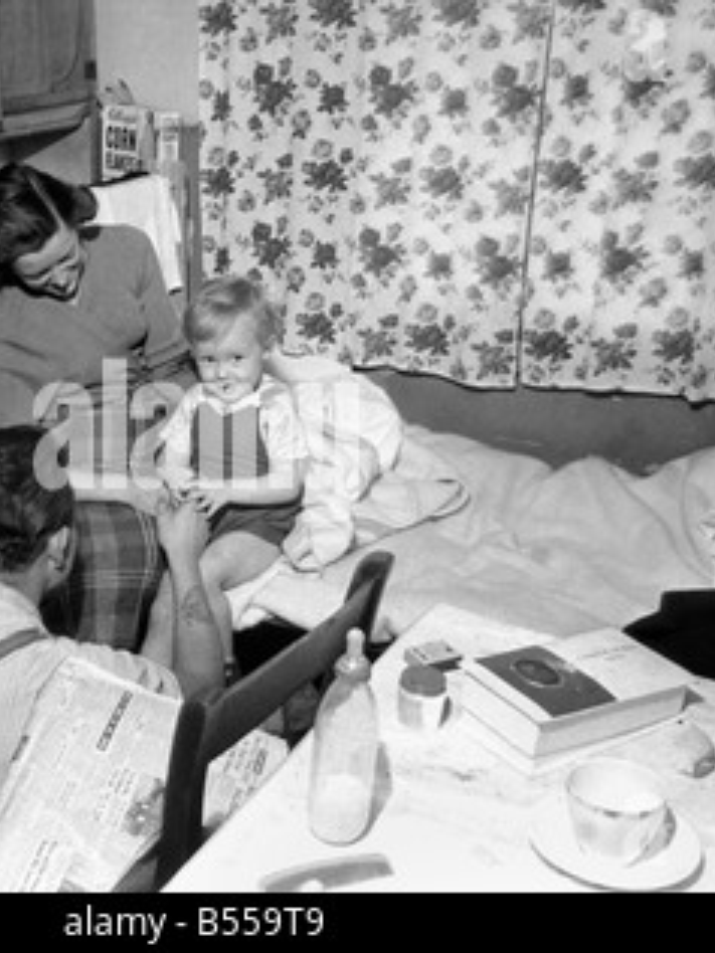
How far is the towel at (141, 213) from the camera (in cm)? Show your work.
Endpoints: (166, 177), (167, 289)
Actual size ≈ 29.9 cm
Apparent size = √((167 − 166)² + (289 − 177)²) = 112 px
Focal length ≈ 1280 px
Depth = focal length × actual size ÷ apparent size = 1280 × 29.9 ÷ 112 = 341.7 cm
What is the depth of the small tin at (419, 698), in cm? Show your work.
Endpoints: (422, 664), (422, 732)
Actual size ≈ 8.6 cm
Apparent size = 732 − 664 = 68 px
Depth = focal length × actual size ÷ apparent size = 1280 × 8.6 ÷ 68 = 161.9 cm
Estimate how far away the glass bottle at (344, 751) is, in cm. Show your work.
Endpoints: (357, 628), (337, 845)
Actual size ≈ 24.8 cm
Apparent size = √((357 − 337)² + (845 − 628)²) = 218 px
Depth = focal length × actual size ÷ apparent size = 1280 × 24.8 ÷ 218 = 145.6 cm
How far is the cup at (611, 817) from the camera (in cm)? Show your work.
Endpoints: (567, 810), (670, 811)
Actual size ≈ 11.0 cm
Apparent size = √((670 − 567)² + (811 − 810)²) = 103 px
Depth = focal length × actual size ÷ apparent size = 1280 × 11.0 ÷ 103 = 136.7 cm
